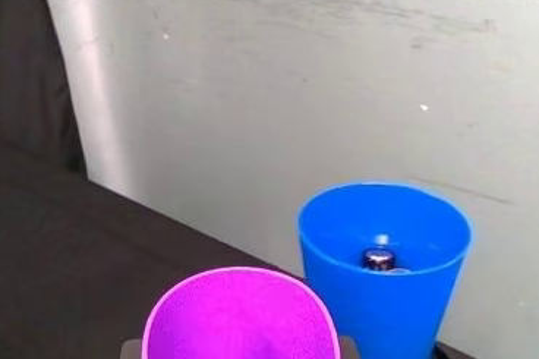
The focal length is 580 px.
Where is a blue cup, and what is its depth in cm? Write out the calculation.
Position in the image: (391, 311)
Edges: (304, 259), (445, 307)
Apparent size = √((445 − 304)² + (307 − 259)²) = 149 px
True size ≈ 5.3 cm
Distance from the camera = focal length × true size / apparent size = 580 × 5.3 / 149 = 20.6 cm
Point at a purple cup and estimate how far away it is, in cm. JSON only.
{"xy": [242, 353], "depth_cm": 17.2}
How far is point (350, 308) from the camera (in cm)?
20.4
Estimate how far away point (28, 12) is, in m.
0.90
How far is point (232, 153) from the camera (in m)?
0.89
